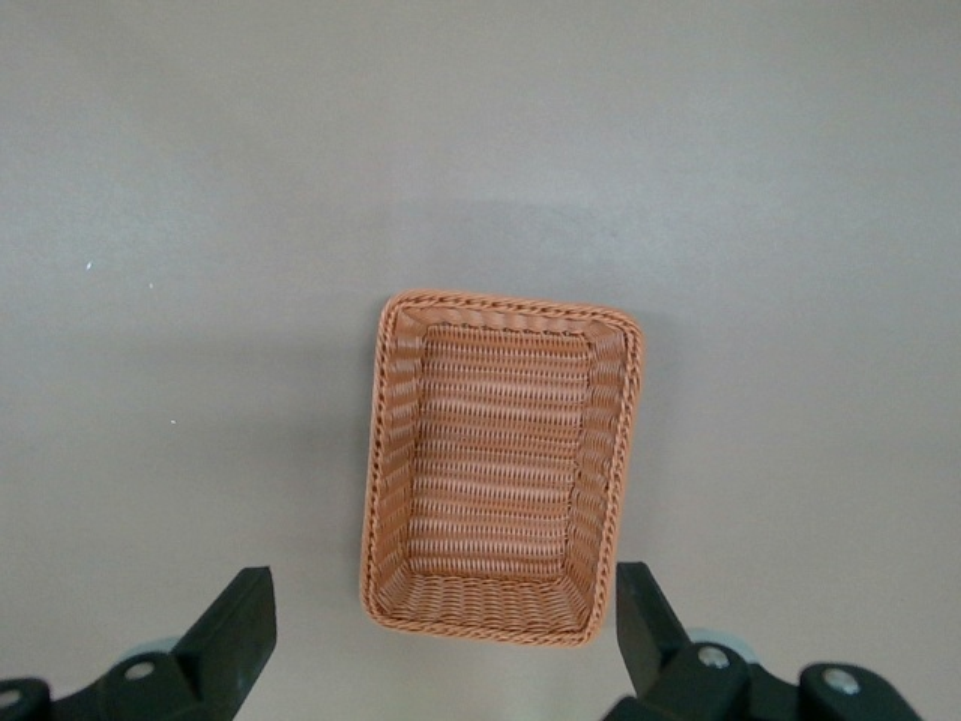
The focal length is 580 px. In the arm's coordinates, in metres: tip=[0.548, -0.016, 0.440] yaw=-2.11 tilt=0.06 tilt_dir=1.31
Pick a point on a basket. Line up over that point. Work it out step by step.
Basket: pixel (505, 397)
Going straight down, the gripper lands at: (494, 364)
Error right in the picture ≈ 0.011 m
Error up in the picture ≈ -0.034 m
Picture right, in the arm's axes = (cos(yaw), sin(yaw)) = (cos(-2.11), sin(-2.11)) = (-0.513, -0.858)
Picture up, in the arm's axes = (-sin(yaw), cos(yaw)) = (0.858, -0.513)
Move = error right × picture right + error up × picture up = 0.011 × (-0.513, -0.858) + (-0.034) × (0.858, -0.513) = (-0.035, 0.008) m
Goal = tip + move = (0.548, -0.016) + (-0.035, 0.008) = (0.513, -0.008) m
Distance to move = √((-0.035)² + 0.008²) = 0.036 m
Lined up already (within 0.02 m)? 0.036 ≥ 0.02, so no
